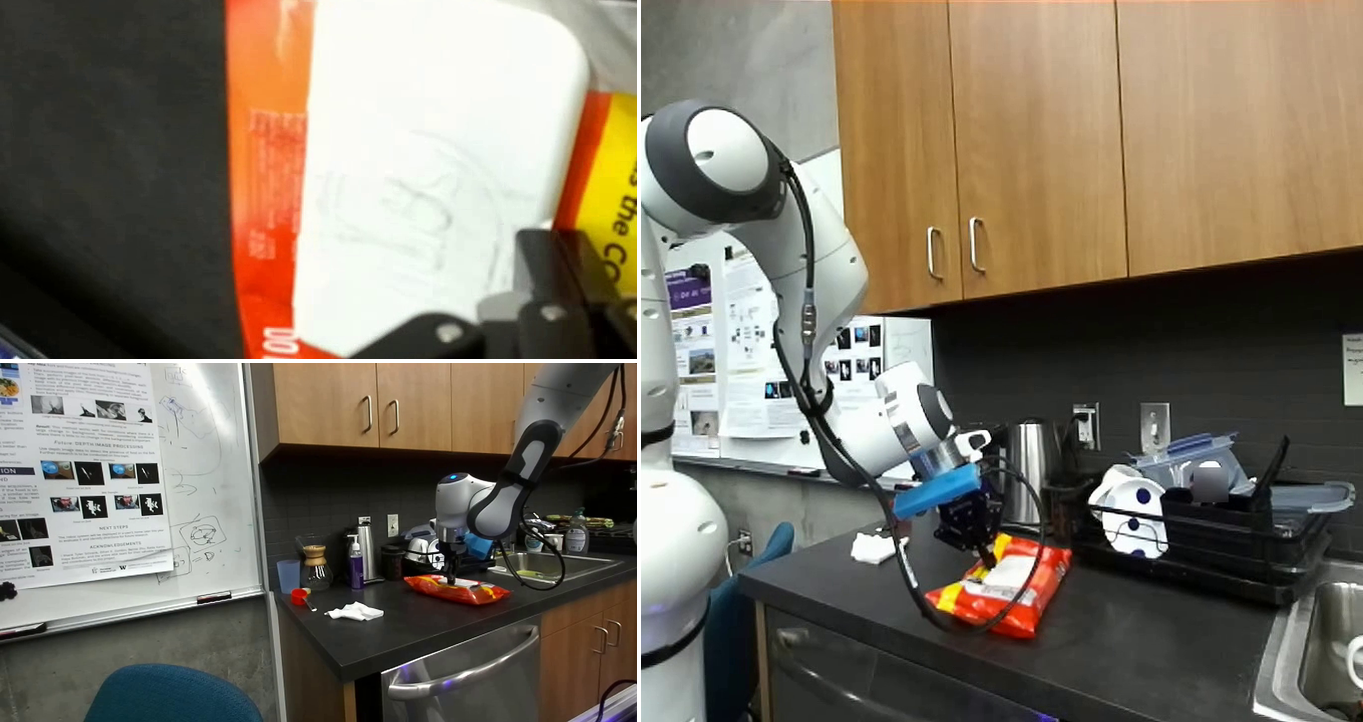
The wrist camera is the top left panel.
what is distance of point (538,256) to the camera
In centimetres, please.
14.7
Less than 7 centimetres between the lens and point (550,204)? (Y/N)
N
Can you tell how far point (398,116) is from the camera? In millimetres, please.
164
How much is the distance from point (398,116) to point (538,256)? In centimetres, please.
4.4
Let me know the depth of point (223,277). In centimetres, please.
28.9
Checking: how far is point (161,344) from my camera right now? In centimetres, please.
32.5
